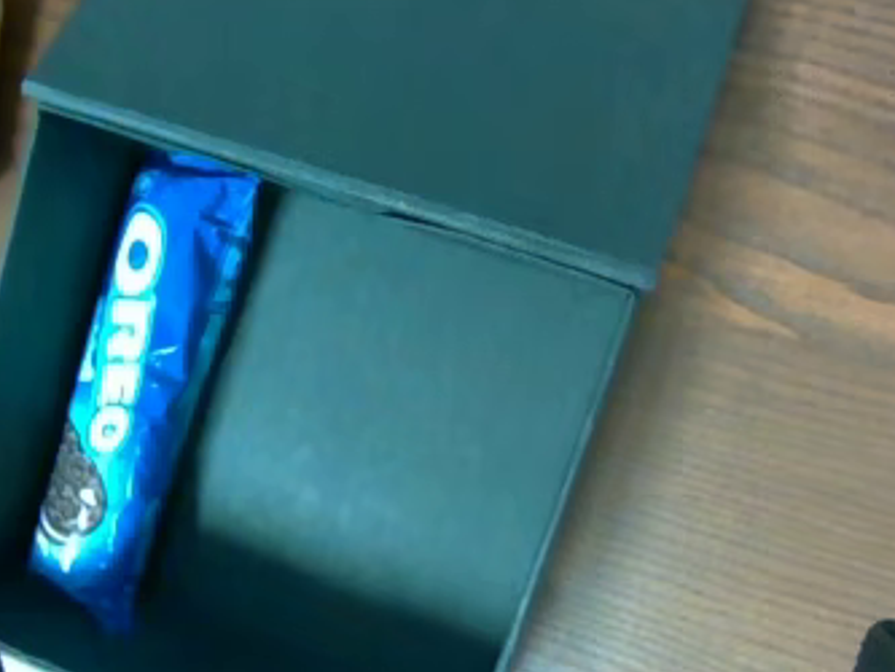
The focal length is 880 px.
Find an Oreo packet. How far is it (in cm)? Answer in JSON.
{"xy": [165, 305], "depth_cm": 31.2}
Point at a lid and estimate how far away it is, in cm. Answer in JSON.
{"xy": [444, 52], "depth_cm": 26.5}
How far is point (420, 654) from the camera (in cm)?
34.2
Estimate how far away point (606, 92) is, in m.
0.255
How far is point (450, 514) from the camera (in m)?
0.335
